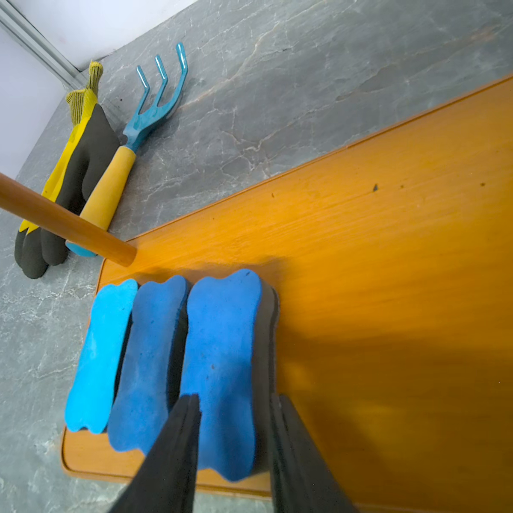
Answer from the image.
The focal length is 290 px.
1. I need the distance between the fingertips and the yellow-and-black glove at pixel (79, 177). Roughly is fine. Don't use digits.
two hundred sixty-five millimetres
2. If the gripper moves 500 millimetres in the direction it points, is it still short of the small blue hand rake at pixel (156, 98), or not? Answer yes or no.
no
3. I need to point straight at the small blue hand rake at pixel (156, 98). How much left/right, how much up/down? Roughly is fine. Don't use digits.
left: eighty-two millimetres, up: eighty-six millimetres
4. State the distance between the gripper fingertips and the blue eraser at pixel (226, 369). Roughly is fine. Don't use digits.
fourteen millimetres
